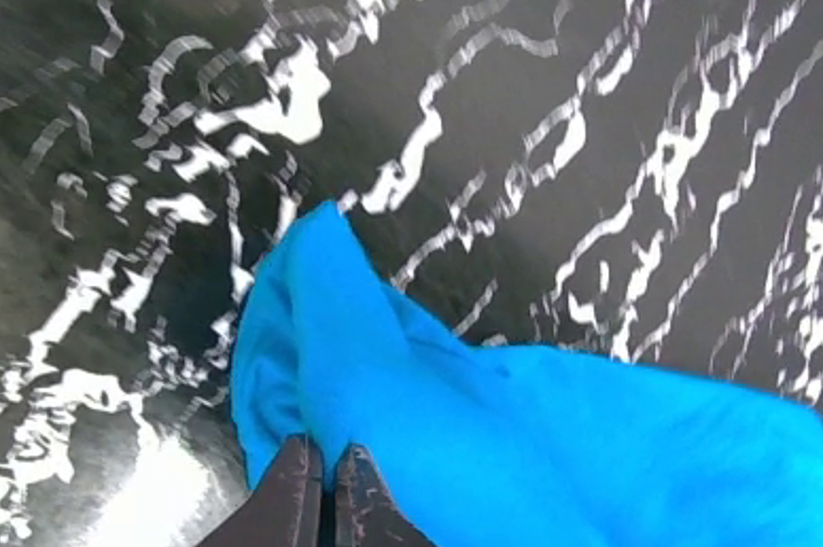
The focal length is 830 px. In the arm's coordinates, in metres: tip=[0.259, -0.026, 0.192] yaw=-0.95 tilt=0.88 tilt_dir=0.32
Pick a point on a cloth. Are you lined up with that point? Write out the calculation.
Cloth: at (633, 471)
Spot straight below the gripper: (173, 392)
Gap right in the image ≈ 0.199 m
Gap up in the image ≈ -0.036 m
Image right, in the arm's axes = (cos(yaw), sin(yaw)) = (cos(-0.95), sin(-0.95)) = (0.582, -0.813)
Image up, in the arm's axes = (-sin(yaw), cos(yaw)) = (0.813, 0.582)
Move = gap right * image right + gap up * image up = 0.199 * (0.582, -0.813) + (-0.036) * (0.813, 0.582) = (0.087, -0.183) m
Target = tip + move = (0.259, -0.026) + (0.087, -0.183) = (0.346, -0.209) m
Length of the move = sqrt(0.087^2 + (-0.183)^2) = 0.203 m
Lined up (within 0.02 m)? 0.203 >= 0.02, so no
